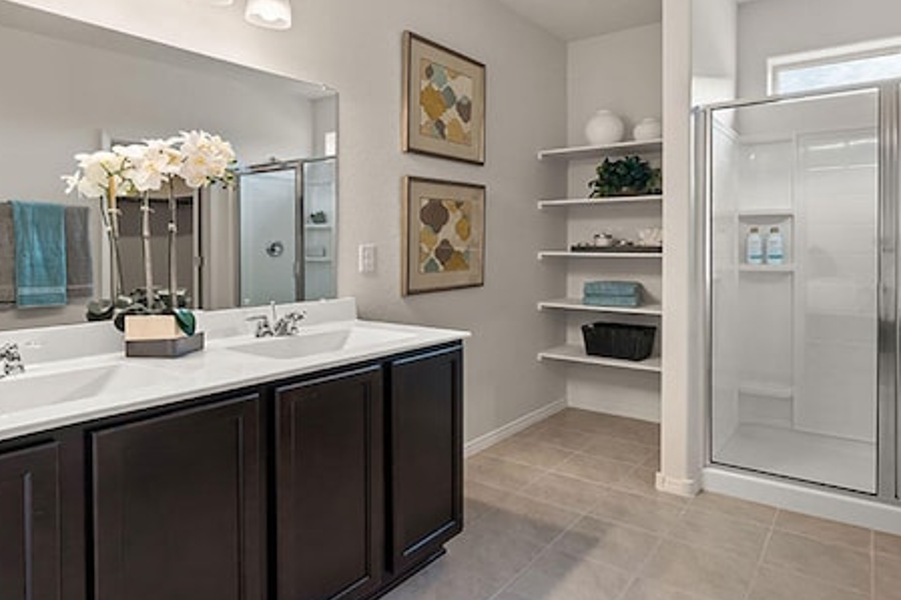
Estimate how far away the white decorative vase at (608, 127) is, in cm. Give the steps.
Edges: (584, 128), (626, 127)
Real size ≈ 27.1 cm
Size in pixels = sqrt((626 - 584)^2 + (128 - 127)^2) = 42 px
Focal length ≈ 600 px
Depth = focal length * real size / size in pixels = 600 * 27.1 / 42 = 387.1 cm
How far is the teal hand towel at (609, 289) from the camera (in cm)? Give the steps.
Edges: (583, 287), (643, 289)
Real size ≈ 38.4 cm
Size in pixels = sqrt((643 - 583)^2 + (289 - 287)^2) = 60 px
Depth = focal length * real size / size in pixels = 600 * 38.4 / 60 = 384.0 cm
